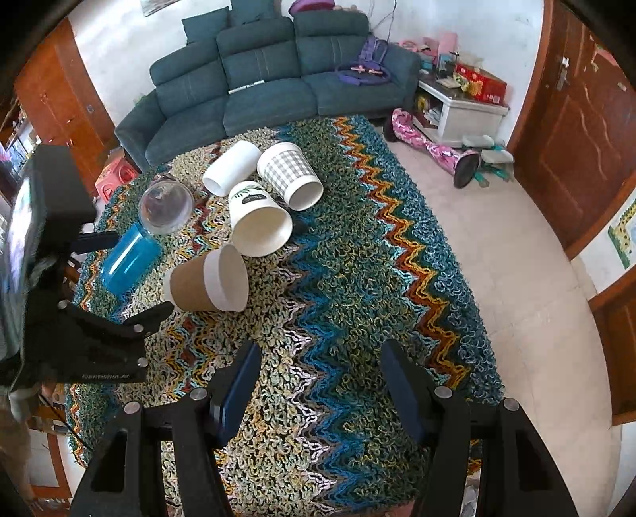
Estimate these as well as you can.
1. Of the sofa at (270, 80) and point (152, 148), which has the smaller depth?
point (152, 148)
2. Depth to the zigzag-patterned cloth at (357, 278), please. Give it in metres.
0.275 metres
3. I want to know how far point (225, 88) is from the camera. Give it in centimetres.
135.3 centimetres
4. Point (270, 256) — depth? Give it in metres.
0.297 metres
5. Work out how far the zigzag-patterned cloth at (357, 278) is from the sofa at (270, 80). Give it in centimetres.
195.1 centimetres
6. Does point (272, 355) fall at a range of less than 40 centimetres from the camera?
yes
